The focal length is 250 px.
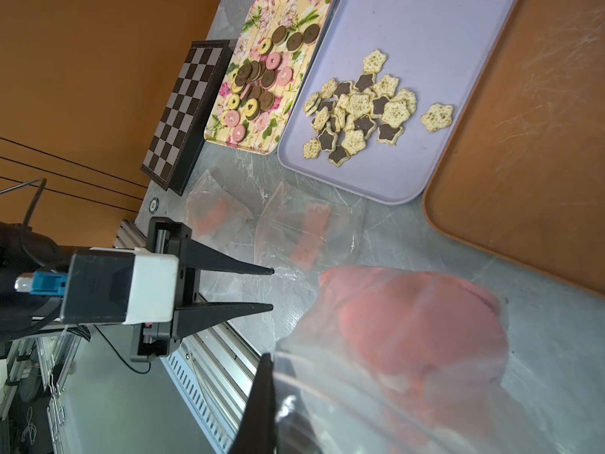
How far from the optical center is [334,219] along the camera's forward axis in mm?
342

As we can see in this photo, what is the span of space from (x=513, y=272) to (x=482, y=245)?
30 mm

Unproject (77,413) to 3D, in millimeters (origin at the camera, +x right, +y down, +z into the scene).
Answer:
(-575, 445, 596)

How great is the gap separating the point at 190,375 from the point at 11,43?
0.66 m

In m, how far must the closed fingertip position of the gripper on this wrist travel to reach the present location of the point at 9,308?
0.17

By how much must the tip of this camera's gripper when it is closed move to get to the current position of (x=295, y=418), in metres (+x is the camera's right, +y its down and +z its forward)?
(0.008, -0.003, -0.030)

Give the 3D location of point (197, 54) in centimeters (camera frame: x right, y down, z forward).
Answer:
(-24.0, -36.6, 54.8)

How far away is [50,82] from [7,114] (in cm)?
9.9

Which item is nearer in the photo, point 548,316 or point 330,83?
point 548,316

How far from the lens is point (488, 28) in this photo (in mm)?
294

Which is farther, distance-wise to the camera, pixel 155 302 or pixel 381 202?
pixel 381 202

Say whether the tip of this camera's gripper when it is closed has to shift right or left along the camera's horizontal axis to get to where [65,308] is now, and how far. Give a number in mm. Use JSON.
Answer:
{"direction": "left", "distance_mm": 94}

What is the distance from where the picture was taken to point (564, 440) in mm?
217

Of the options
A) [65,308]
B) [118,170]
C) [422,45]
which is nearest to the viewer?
[65,308]

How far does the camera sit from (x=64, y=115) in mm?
500

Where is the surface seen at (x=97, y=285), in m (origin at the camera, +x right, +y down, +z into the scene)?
(-0.094, 0.025, 0.107)

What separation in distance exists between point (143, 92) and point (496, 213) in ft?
2.45

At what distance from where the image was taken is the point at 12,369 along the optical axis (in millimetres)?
826

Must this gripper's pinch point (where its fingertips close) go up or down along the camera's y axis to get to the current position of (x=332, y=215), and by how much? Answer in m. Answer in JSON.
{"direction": "up", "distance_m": 0.064}

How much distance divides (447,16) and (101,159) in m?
0.73

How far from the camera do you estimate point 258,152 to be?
0.44 meters

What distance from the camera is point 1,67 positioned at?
409 millimetres

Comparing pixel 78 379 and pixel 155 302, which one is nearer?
pixel 155 302

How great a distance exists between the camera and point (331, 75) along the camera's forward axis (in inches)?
15.28

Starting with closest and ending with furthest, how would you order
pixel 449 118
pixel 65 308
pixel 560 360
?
pixel 65 308 < pixel 560 360 < pixel 449 118

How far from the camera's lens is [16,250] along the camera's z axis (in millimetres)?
136

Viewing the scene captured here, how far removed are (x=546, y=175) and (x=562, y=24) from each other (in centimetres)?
13.9
